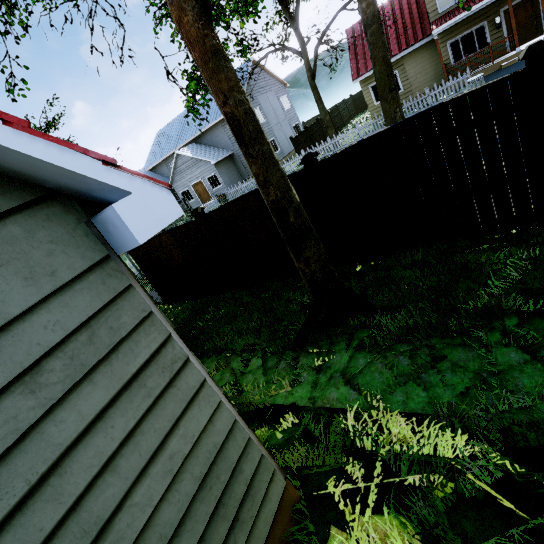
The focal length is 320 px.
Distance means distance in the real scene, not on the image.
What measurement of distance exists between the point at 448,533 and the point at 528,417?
4.18 feet

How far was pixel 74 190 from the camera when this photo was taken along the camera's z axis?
80.1 inches

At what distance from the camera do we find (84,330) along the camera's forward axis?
196 centimetres

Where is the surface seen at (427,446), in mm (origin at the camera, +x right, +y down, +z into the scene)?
(1565, 1766, 3262)

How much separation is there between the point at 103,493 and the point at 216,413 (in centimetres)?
98

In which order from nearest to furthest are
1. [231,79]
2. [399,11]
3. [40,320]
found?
1. [40,320]
2. [231,79]
3. [399,11]

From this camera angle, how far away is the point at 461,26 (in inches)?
763

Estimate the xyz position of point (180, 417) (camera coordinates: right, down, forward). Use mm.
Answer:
(-698, 1104, 2383)

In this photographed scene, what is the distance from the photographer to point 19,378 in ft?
5.44

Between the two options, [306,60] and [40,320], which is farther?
[306,60]

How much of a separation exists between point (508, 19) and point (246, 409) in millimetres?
25084

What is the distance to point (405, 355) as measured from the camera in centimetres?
432

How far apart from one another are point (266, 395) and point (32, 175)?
163 inches

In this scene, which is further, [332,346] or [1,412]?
[332,346]

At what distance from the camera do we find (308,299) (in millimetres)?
6690

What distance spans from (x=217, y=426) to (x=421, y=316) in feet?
11.2

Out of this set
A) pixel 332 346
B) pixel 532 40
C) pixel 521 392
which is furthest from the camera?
pixel 532 40

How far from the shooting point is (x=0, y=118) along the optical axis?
5.25 feet

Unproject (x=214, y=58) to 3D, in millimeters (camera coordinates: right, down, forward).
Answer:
(-774, -2836, 4284)

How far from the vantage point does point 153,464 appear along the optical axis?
214 cm

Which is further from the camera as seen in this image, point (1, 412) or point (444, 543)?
point (444, 543)

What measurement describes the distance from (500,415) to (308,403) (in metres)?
2.14

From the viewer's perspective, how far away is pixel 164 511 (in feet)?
7.00
